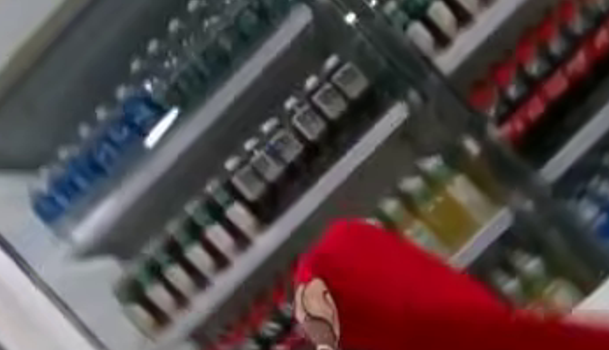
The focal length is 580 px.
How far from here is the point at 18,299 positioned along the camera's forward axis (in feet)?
7.05

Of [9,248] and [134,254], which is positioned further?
[134,254]

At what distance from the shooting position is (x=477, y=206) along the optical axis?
4.614 ft

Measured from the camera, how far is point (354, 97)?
4.806 ft

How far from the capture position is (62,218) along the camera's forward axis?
151.7 cm

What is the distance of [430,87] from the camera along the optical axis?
4.341 ft

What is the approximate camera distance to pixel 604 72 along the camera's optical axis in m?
1.43

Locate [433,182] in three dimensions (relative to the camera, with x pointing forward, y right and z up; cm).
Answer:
(143.8, 31.6, -2.0)

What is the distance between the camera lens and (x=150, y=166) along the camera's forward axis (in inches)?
58.90

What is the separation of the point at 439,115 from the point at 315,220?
1.830ft

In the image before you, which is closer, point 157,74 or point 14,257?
point 14,257

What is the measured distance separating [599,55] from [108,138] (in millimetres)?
1236

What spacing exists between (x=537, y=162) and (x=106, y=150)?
1.08 metres

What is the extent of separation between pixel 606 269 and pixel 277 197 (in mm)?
782

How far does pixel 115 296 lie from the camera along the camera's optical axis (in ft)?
4.86

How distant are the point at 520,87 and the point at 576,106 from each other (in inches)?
5.73

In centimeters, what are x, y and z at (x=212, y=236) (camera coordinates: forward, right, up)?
(144.8, -23.3, -15.6)

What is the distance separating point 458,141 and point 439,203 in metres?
0.17

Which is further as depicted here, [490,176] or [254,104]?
[254,104]

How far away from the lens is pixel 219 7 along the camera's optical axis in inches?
61.59

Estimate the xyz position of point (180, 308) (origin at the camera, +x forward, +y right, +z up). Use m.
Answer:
(1.452, -0.317, -0.342)
